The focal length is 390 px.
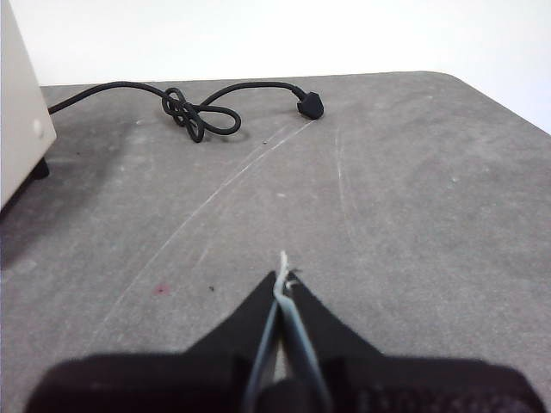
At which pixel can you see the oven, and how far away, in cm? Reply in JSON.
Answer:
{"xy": [17, 120], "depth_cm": 34.9}

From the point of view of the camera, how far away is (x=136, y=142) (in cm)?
48.9

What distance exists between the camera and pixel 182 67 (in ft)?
2.269

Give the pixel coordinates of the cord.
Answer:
[195, 111]

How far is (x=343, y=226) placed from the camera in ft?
1.131

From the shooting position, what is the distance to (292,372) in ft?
0.325

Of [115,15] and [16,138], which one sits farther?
[115,15]

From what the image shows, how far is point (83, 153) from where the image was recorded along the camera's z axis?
464mm

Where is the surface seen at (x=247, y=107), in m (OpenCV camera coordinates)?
(-0.053, -0.149, 0.592)

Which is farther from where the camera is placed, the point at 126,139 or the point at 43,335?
the point at 126,139

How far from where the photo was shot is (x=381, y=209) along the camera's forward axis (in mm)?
366

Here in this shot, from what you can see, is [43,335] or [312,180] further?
[312,180]

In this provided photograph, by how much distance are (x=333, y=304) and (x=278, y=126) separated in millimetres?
318

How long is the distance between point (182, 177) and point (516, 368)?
33.3cm

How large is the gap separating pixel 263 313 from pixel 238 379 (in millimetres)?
35

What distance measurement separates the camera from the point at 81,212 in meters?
0.364

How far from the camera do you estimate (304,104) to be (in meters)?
0.539

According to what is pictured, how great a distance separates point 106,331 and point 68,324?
2.8 centimetres

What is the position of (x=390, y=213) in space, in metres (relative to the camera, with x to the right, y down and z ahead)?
(0.100, 0.008, 0.360)
